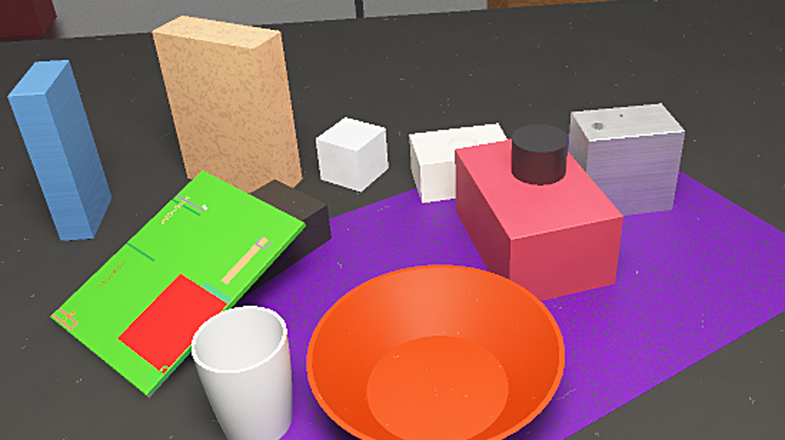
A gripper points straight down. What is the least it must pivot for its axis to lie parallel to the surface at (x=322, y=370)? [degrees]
39°

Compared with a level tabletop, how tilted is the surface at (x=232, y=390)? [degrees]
87°

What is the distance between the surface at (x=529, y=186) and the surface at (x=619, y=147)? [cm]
7.7 cm

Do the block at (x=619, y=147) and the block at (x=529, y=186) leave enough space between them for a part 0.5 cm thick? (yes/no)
yes

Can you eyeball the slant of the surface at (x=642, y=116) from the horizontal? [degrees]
0°

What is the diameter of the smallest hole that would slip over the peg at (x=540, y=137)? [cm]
3.7 cm

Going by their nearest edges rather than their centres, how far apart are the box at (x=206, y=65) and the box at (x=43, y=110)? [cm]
5.8 cm

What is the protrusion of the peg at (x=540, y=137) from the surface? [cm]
2.5 cm

